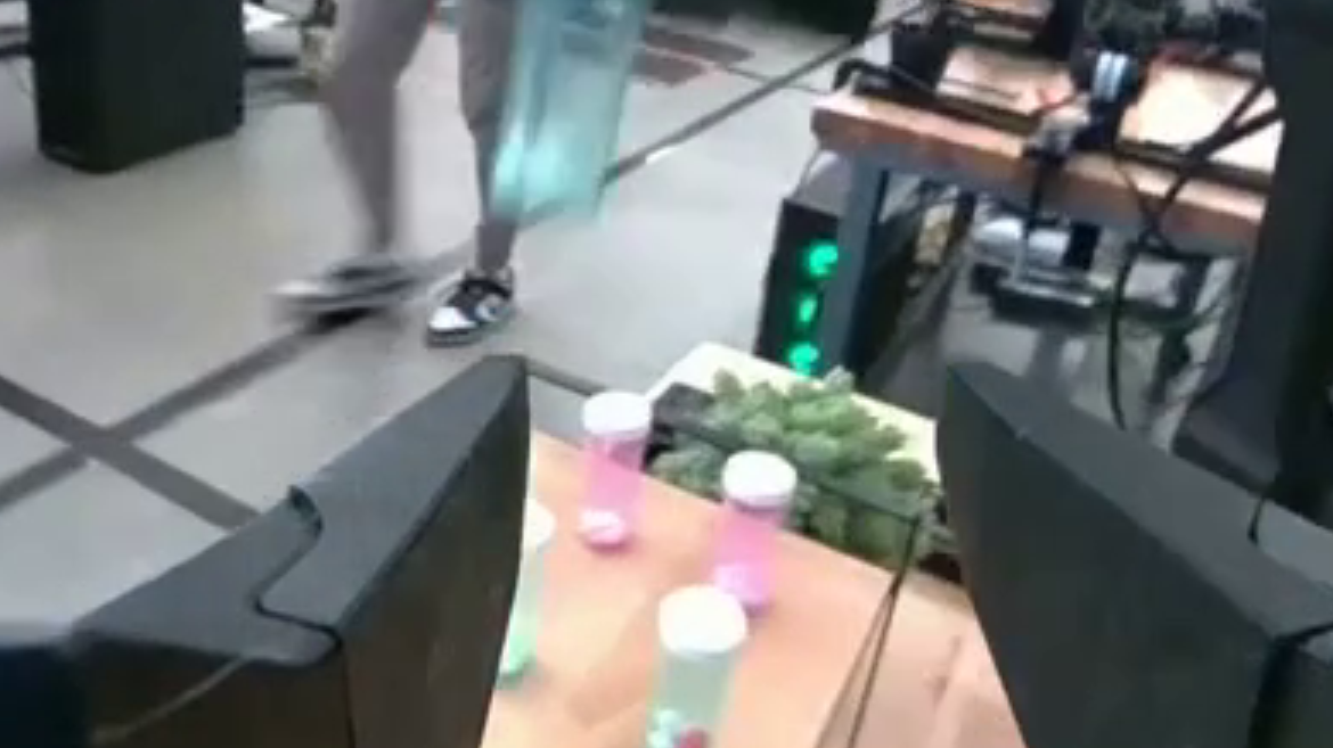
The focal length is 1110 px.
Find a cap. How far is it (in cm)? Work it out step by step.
Location: (702, 616)
Endpoints: (661, 619), (746, 619)
Apparent span = 746 − 661 = 85 px
Actual span ≈ 2.6 cm
Distance = focal length × actual span / apparent span = 1110 × 2.6 / 85 = 34.0 cm
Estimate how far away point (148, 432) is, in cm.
208.4
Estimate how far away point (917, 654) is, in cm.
63.1
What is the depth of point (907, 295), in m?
2.43
